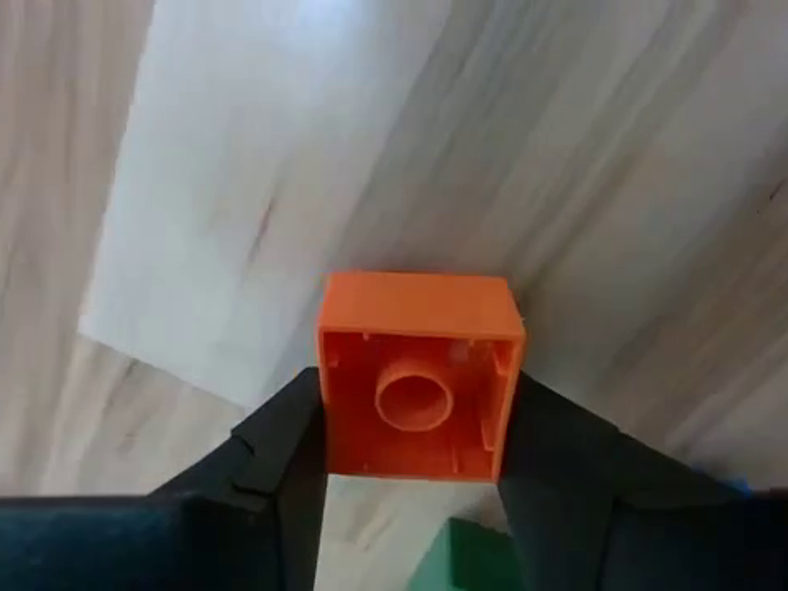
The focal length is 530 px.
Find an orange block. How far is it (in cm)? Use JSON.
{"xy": [421, 334], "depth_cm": 7.9}
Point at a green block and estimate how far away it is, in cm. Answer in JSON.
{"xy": [468, 563], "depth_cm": 12.3}
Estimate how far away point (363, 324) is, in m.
0.080
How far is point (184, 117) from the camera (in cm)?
9.4
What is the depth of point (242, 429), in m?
0.076
